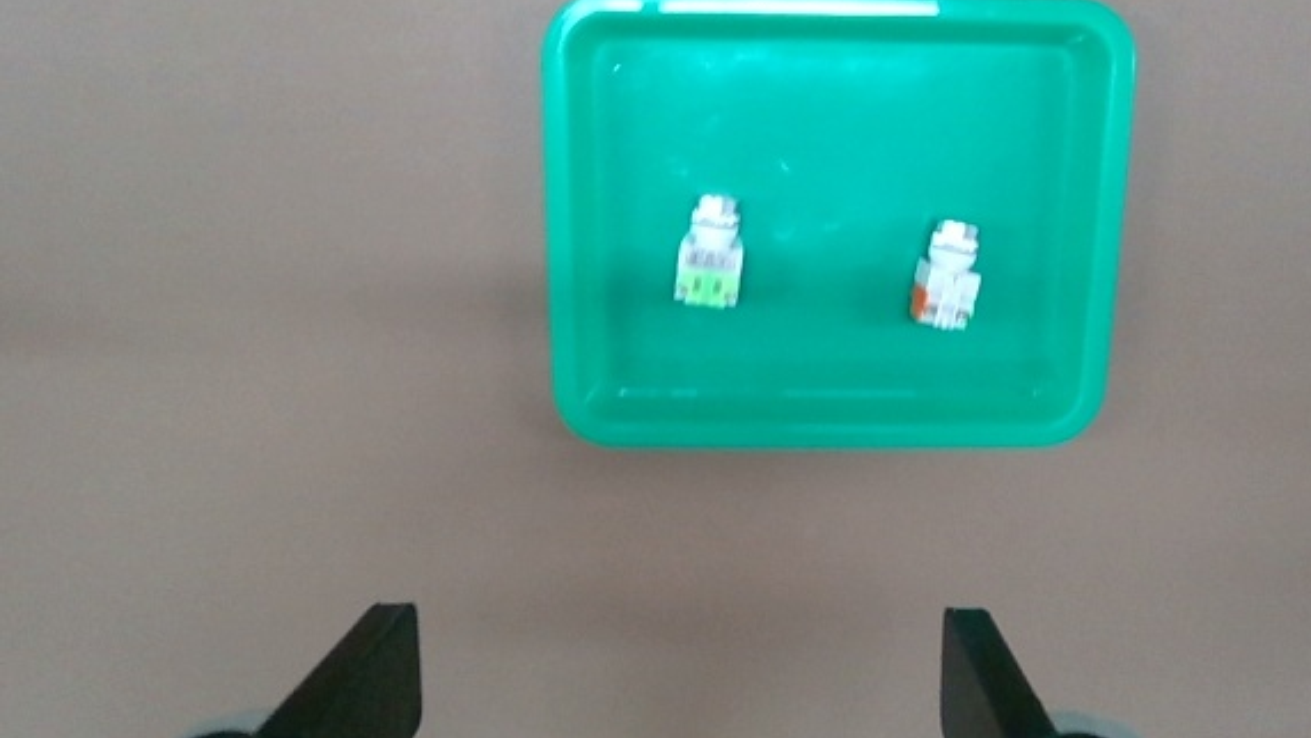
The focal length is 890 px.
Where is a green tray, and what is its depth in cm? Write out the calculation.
Pixel: (858, 120)
Endpoints: (548, 218), (1119, 218)
Size in the image = 1119 − 548 = 571 px
Actual size ≈ 32.9 cm
Depth = focal length × actual size / size in the image = 890 × 32.9 / 571 = 51.3 cm
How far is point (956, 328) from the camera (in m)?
0.55
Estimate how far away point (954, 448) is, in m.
0.57
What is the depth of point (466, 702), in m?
0.60
